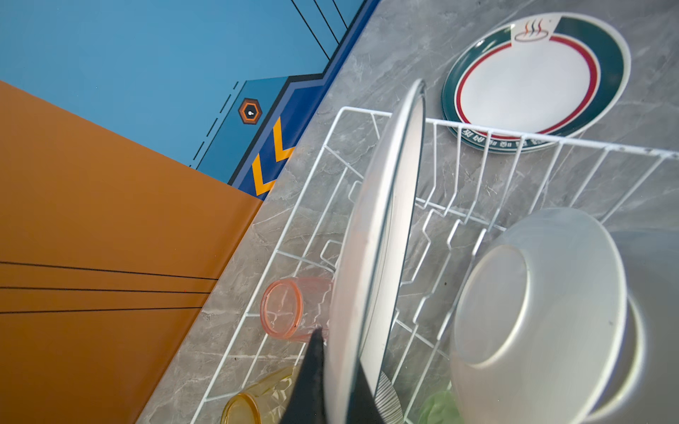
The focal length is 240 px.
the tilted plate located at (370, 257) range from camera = 6.9 centimeters
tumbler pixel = (283, 312)
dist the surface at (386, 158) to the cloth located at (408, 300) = not in view
